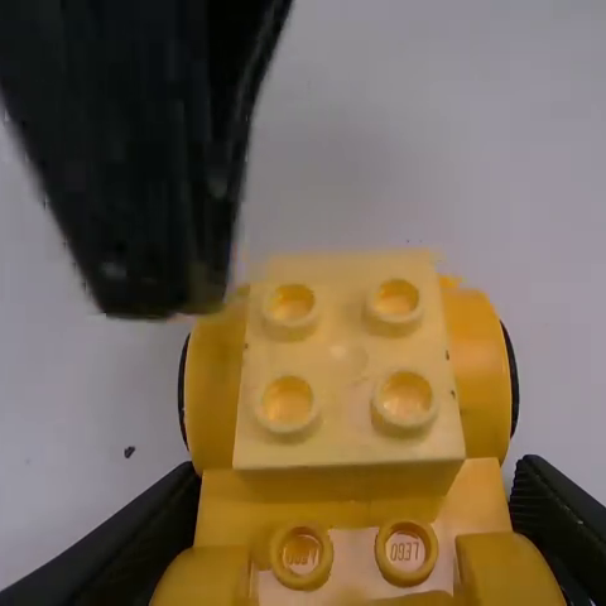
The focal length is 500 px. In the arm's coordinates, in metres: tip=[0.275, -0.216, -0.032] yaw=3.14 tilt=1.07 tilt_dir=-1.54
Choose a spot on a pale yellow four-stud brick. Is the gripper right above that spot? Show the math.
Pale yellow four-stud brick: at (349, 370)
Where the gripper would land: (361, 486)
Error right in the image ≈ 0.000 m
Error up in the image ≈ 0.008 m
Image right, in the arm's axes = (cos(yaw), sin(yaw)) = (cos(3.14), sin(3.14)) = (-1.000, 0.002)
Image up, in the arm's axes = (-sin(yaw), cos(yaw)) = (-0.002, -1.000)
Move = error right · image right + error up · image up = 0.000 · (-1.000, 0.002) + 0.008 · (-0.002, -1.000) = (0.000, -0.008) m
Target = tip + move = (0.275, -0.216) + (0.000, -0.008) = (0.275, -0.224) m
Distance to move = √(0.000² + (-0.008)²) = 0.008 m
Lined up (within 0.02 m)? 0.008 < 0.02, so yes
